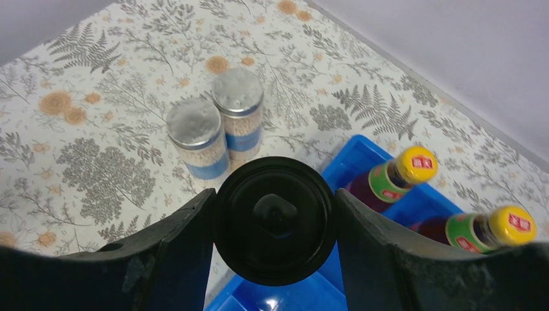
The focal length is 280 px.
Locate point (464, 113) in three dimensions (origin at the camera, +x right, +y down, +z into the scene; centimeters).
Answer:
(34.4, -8.4, 51.0)

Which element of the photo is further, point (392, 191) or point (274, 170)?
point (392, 191)

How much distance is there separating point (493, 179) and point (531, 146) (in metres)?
0.111

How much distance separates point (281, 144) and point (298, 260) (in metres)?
0.331

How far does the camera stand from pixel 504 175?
469mm

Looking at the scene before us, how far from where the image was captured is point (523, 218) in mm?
231

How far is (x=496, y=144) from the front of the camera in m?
0.491

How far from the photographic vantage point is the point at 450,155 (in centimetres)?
47.4

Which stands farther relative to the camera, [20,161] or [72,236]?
[20,161]

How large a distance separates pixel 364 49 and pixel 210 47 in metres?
0.296

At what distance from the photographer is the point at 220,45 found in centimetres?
51.4

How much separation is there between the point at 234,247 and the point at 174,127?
0.188 metres

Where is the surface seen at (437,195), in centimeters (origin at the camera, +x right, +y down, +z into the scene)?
(20.3, 4.7, 35.3)

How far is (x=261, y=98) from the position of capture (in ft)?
1.015

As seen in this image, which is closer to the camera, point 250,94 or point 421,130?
point 250,94

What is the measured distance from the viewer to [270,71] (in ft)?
1.651

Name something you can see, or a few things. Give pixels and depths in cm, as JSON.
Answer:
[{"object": "black cap", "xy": [275, 217], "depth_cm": 12.2}]

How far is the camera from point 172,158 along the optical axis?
42.7 cm
